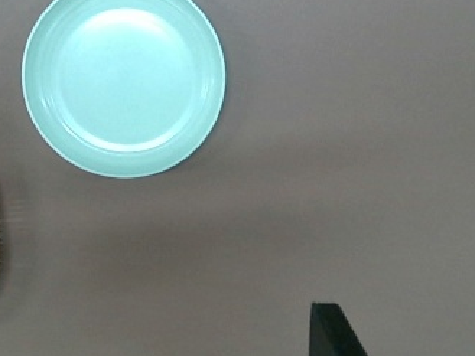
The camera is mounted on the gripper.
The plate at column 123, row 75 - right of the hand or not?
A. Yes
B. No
B
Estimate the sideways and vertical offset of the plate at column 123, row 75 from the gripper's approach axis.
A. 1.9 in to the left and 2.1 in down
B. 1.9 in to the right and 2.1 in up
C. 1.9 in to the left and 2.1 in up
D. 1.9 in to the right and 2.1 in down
C
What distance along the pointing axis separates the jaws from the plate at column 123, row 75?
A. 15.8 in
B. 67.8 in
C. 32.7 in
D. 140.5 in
A
